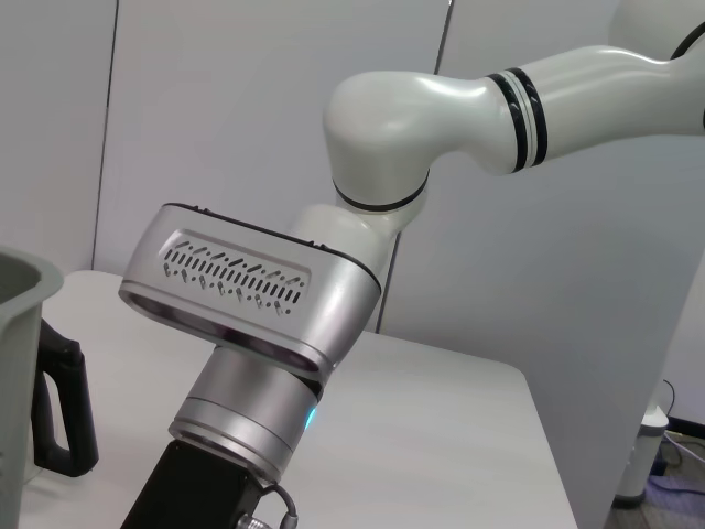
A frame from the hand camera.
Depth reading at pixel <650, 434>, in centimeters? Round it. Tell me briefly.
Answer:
Somewhere near 178 centimeters.
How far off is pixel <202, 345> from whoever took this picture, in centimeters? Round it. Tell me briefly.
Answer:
72 centimeters.
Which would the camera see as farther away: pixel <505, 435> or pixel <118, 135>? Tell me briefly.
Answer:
Probably pixel <118, 135>.
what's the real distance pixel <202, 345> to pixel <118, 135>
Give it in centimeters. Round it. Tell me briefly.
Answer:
It's about 31 centimeters.
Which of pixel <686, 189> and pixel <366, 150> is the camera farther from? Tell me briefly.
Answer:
Pixel <686, 189> is more distant.
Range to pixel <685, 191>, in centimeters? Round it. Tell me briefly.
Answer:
I'd estimate 81 centimeters.
